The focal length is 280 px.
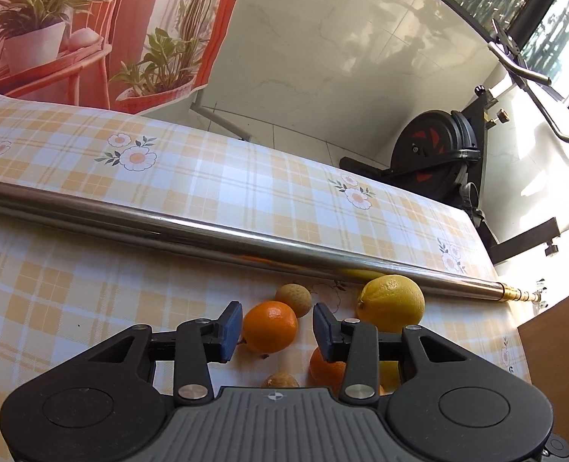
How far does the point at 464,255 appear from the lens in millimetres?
397

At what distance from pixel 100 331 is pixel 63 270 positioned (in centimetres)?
5.7

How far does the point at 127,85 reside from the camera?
0.628 meters

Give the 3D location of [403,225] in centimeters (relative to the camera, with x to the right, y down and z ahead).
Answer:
(16.4, -0.9, 36.8)

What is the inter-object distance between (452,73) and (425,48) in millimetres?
223

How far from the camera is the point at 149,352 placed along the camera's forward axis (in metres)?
0.078

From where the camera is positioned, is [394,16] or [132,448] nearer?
[132,448]

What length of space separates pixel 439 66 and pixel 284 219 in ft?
4.551

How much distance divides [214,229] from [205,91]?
1.154m

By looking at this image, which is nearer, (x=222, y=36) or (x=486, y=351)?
(x=486, y=351)

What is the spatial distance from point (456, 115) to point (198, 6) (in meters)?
1.045

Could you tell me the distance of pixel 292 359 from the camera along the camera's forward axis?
0.652 feet

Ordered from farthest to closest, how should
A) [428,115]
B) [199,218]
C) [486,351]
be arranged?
[428,115]
[486,351]
[199,218]

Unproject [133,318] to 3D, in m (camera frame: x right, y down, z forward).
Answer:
(-0.104, 0.060, 0.169)

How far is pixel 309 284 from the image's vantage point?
0.810 feet

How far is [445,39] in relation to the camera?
38.18 inches

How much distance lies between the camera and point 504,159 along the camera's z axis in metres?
0.964

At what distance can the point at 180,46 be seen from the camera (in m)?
0.695

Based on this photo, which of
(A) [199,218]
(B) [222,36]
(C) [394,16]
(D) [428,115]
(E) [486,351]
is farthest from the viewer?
(D) [428,115]

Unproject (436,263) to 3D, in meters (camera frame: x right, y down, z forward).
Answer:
(0.209, 0.042, 0.348)

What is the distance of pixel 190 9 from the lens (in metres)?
0.607

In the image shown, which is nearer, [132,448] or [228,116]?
[132,448]

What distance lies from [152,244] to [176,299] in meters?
0.045
